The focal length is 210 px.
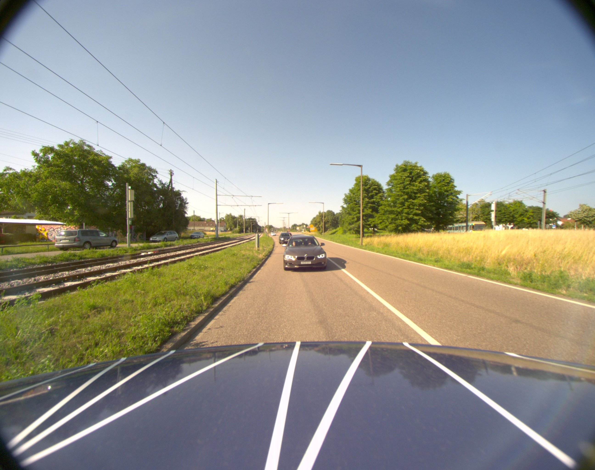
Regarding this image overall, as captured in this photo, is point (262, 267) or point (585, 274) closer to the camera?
point (585, 274)

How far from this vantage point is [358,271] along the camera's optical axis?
8.81 m

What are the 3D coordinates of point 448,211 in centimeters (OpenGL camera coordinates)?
(2129, 369, -2976)

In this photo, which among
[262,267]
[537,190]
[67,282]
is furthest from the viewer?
[537,190]

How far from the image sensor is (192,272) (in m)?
6.87

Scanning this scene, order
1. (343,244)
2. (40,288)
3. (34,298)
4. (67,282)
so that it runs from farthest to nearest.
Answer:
1. (343,244)
2. (67,282)
3. (40,288)
4. (34,298)

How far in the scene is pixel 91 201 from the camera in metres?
27.2

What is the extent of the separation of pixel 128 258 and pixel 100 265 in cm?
222

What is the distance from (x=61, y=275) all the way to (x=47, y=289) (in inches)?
104

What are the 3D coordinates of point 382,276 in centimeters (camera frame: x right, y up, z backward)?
(312, -145, -779)

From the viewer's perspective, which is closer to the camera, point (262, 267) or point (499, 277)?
point (499, 277)

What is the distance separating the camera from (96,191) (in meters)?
29.6

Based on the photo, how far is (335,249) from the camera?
67.9ft

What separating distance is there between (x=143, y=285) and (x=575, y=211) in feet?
201

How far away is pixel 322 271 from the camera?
28.8 feet

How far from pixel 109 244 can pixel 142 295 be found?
63.3 feet

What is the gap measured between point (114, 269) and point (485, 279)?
13929mm

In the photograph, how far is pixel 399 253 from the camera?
14.9 m

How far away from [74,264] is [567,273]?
19138 mm

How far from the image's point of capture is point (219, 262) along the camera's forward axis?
29.6 ft

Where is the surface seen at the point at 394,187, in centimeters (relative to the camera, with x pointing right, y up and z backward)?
(1328, 691, -2904)

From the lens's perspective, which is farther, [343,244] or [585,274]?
[343,244]

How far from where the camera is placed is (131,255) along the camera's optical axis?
43.0ft
